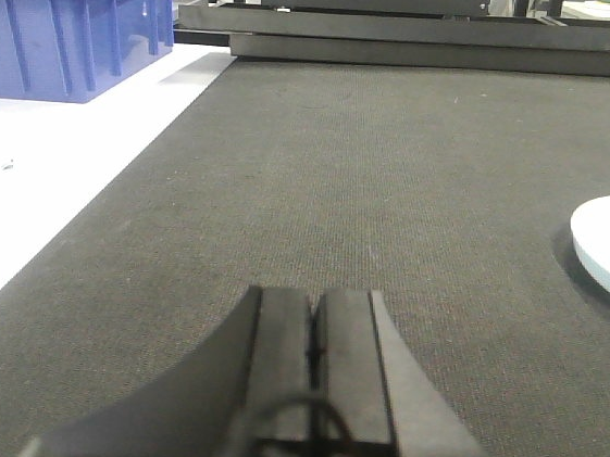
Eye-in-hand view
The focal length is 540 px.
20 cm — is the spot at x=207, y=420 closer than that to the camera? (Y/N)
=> Y.
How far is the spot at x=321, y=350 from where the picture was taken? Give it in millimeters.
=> ~96 mm.
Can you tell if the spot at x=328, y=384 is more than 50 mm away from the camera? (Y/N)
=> Y.
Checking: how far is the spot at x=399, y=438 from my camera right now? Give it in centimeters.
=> ~7.4 cm.
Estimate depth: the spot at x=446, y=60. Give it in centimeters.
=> ~98.2 cm.
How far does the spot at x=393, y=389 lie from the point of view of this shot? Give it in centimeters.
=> ~8.6 cm.
